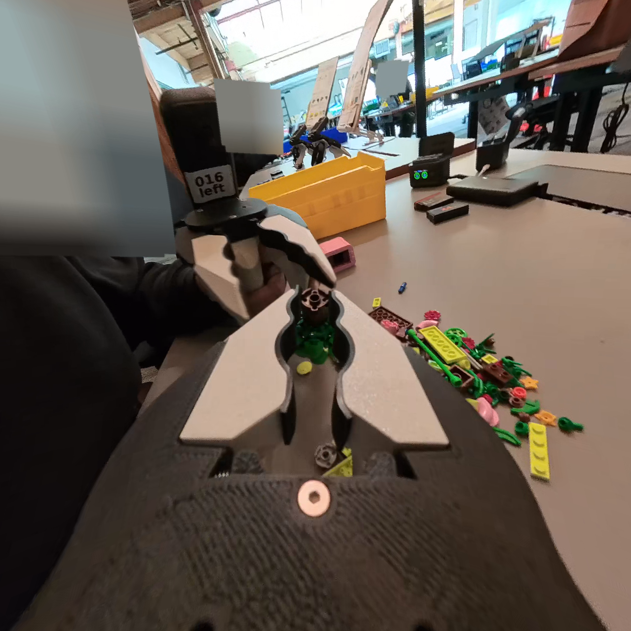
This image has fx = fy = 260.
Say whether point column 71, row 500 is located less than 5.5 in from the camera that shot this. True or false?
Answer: False.
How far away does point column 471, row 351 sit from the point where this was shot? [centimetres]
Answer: Somewhere near 21.3 cm.
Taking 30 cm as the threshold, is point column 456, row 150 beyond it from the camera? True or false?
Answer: True.
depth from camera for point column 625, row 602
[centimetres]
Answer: About 10.8 cm from the camera.
